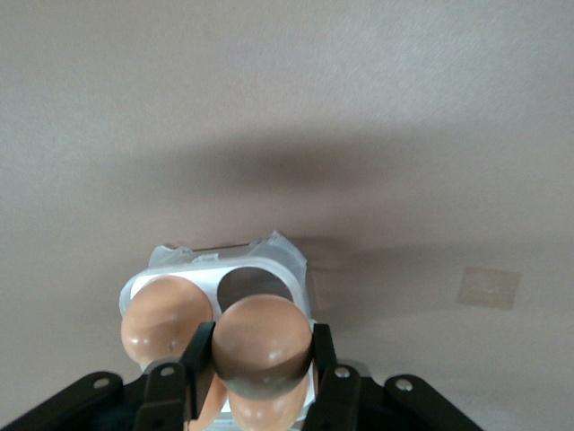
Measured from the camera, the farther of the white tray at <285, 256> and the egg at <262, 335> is the white tray.
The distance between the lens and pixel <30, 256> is 23.2 cm.
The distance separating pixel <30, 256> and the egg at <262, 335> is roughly 19.3 cm.
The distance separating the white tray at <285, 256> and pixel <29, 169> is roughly 16.9 cm.
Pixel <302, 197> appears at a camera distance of 19.1 cm.
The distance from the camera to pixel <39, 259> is 23.2 cm.
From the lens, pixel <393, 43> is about 16.3 cm away.
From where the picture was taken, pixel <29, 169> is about 21.3 cm away.
